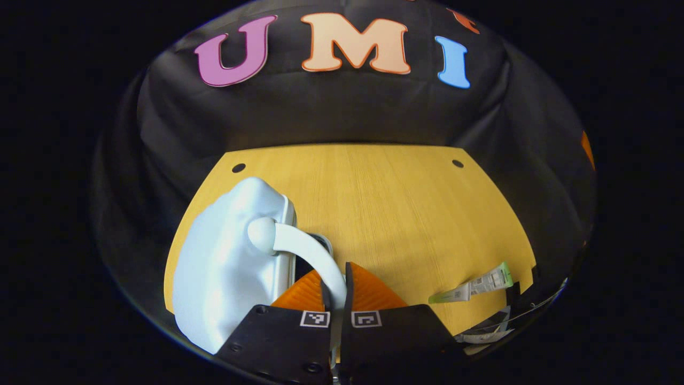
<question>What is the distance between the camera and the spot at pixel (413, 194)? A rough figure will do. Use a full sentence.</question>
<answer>From the lens, the spot at pixel (413, 194) is about 18 inches away.</answer>
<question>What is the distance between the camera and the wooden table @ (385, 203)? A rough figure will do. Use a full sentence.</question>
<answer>From the lens, the wooden table @ (385, 203) is about 17 inches away.</answer>
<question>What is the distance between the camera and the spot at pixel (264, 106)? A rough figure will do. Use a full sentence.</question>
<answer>From the lens, the spot at pixel (264, 106) is about 18 inches away.</answer>
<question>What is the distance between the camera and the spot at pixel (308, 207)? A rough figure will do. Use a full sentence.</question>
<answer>From the lens, the spot at pixel (308, 207) is about 16 inches away.</answer>
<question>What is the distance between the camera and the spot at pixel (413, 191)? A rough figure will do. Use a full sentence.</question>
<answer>From the lens, the spot at pixel (413, 191) is about 18 inches away.</answer>
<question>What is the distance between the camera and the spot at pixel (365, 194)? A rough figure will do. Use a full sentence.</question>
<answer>From the lens, the spot at pixel (365, 194) is about 18 inches away.</answer>
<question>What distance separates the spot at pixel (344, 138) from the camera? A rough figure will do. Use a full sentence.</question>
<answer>The photo places the spot at pixel (344, 138) at a depth of 23 inches.</answer>
